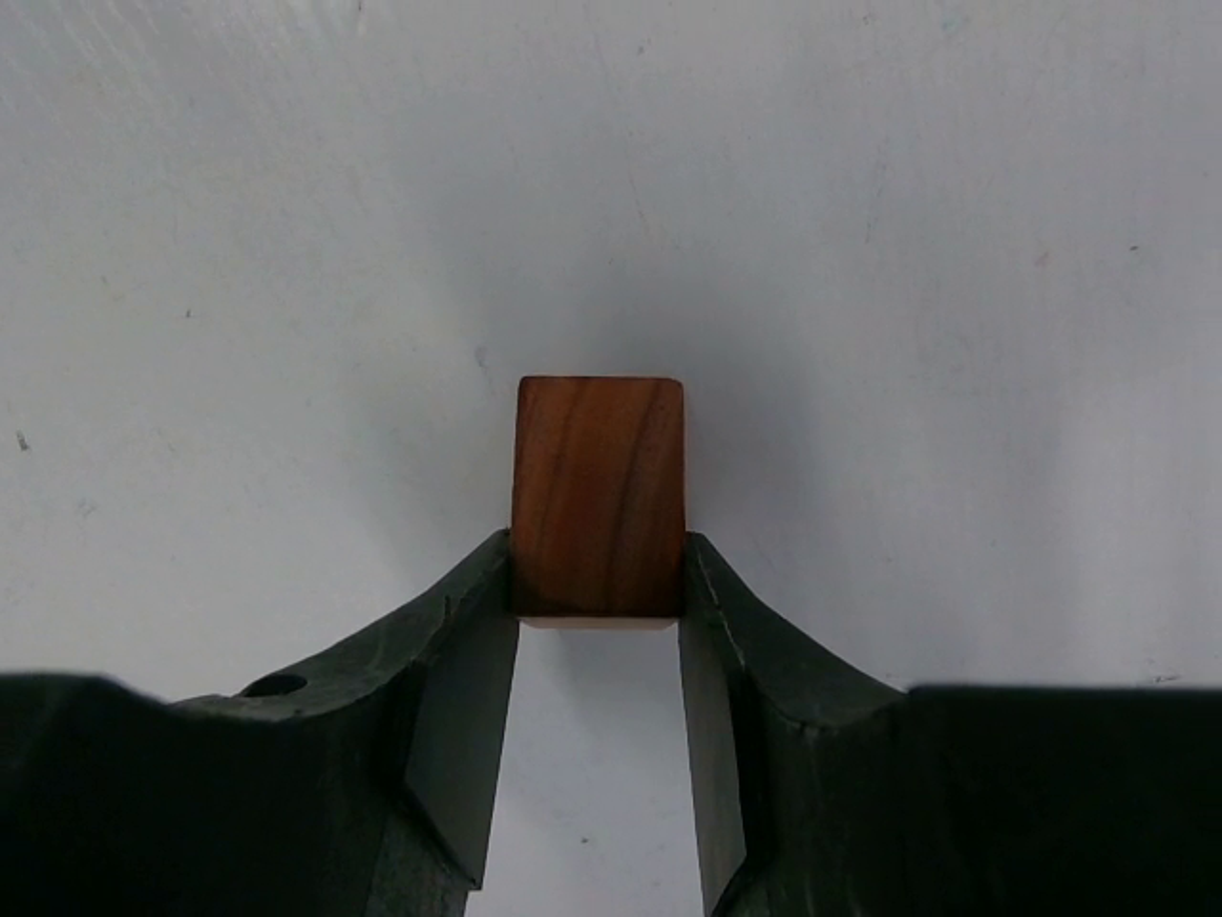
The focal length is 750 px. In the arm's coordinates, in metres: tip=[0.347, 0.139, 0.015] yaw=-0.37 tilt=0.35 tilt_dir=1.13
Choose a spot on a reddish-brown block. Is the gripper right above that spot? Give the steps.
Reddish-brown block: at (598, 499)
Where the gripper would land: (599, 547)
Gap right in the image ≈ 0.001 m
Gap up in the image ≈ 0.017 m
Image right, in the arm's axes = (cos(yaw), sin(yaw)) = (cos(-0.37), sin(-0.37)) = (0.932, -0.362)
Image up, in the arm's axes = (-sin(yaw), cos(yaw)) = (0.362, 0.932)
Move = gap right · image right + gap up · image up = 0.001 · (0.932, -0.362) + 0.017 · (0.362, 0.932) = (0.007, 0.015) m
Goal = tip + move = (0.347, 0.139) + (0.007, 0.015) = (0.354, 0.154) m
Distance to move = √(0.007² + 0.015²) = 0.017 m
Lined up (within 0.02 m)? 0.017 < 0.02, so yes
